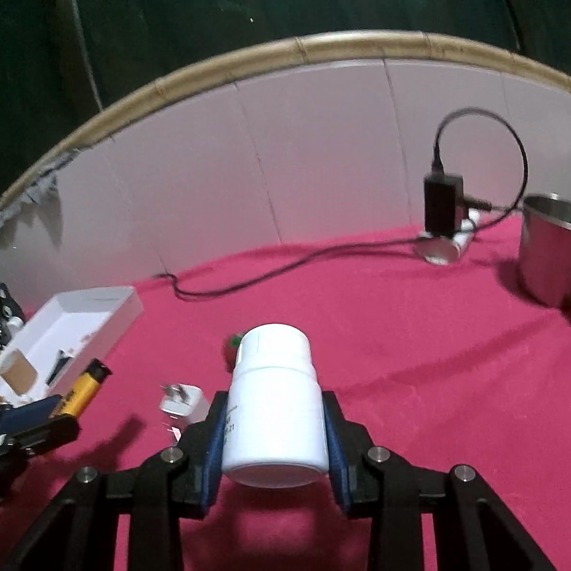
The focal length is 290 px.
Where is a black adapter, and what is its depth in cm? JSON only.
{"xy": [442, 205], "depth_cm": 25.5}
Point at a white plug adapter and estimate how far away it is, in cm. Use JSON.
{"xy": [182, 405], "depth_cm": 19.6}
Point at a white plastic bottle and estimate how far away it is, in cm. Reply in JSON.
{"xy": [273, 382], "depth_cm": 9.8}
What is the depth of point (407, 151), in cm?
31.7
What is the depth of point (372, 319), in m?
0.254
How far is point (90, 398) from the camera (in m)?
0.155
